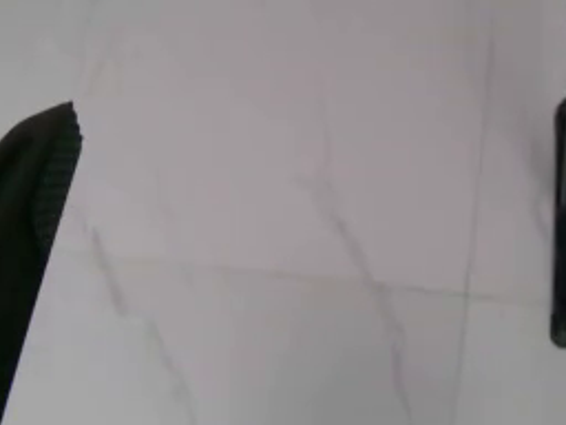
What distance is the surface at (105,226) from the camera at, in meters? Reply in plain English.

Measured from the camera, the surface at (105,226) is 1.311 m away.

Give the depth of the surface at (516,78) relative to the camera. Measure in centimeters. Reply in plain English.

The surface at (516,78) sits 123.9 cm from the camera.

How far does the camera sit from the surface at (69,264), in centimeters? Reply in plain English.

From the lens, the surface at (69,264) is about 127.8 cm away.

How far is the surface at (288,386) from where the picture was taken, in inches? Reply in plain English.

Along the camera's viewing axis, the surface at (288,386) is 43.0 in out.

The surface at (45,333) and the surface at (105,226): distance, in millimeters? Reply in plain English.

Straight-line distance, the surface at (45,333) to the surface at (105,226): 208 mm.

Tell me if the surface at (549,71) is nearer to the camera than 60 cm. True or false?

false

